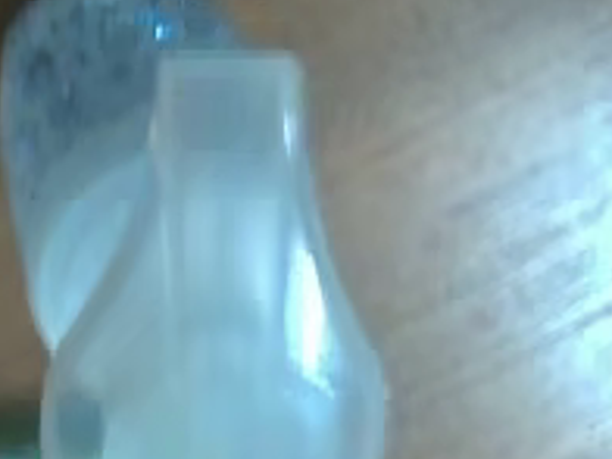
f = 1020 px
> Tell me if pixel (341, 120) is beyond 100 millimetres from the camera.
yes
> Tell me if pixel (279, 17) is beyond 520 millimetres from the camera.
no
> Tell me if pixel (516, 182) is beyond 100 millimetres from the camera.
yes
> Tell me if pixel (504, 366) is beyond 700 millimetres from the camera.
no
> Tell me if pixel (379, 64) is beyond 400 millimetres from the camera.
no
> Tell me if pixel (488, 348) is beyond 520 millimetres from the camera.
no
